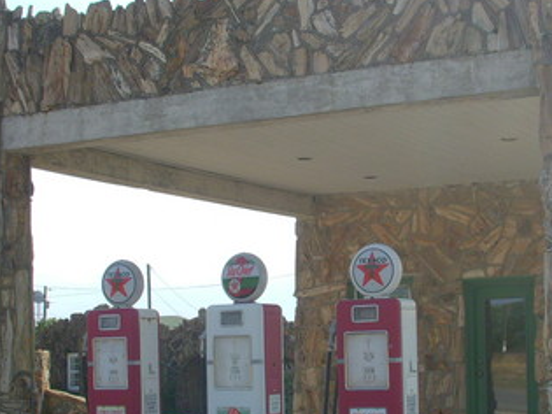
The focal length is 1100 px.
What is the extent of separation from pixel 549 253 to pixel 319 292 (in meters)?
6.95

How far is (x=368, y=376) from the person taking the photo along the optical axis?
8.48 meters

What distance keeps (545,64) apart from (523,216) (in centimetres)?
549

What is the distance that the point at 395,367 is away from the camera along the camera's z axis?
329 inches

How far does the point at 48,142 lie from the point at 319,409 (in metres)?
5.82

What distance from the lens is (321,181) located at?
13466mm

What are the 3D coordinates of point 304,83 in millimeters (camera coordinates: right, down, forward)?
(238, -1035, 9287)

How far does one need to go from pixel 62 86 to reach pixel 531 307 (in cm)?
632

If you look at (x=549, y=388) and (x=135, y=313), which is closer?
(x=549, y=388)

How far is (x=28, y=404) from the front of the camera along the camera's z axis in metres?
10.6

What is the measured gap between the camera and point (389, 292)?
852 centimetres

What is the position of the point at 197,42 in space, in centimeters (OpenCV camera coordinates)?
(-70, -146, 997)

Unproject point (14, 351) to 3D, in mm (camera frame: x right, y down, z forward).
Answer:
(-2477, 1378, 10594)

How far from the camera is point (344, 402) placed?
8518 millimetres

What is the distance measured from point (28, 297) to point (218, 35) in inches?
127

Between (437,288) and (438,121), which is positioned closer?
(438,121)

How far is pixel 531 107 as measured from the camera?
30.3 ft

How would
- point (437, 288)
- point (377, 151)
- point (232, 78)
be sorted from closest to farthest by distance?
point (232, 78) → point (377, 151) → point (437, 288)

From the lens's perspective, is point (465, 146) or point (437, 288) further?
point (437, 288)

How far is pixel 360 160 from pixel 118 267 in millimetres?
3283

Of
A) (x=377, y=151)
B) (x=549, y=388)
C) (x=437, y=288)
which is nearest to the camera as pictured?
(x=549, y=388)

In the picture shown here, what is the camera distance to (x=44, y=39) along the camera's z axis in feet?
35.6

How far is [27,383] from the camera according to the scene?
10.6 meters
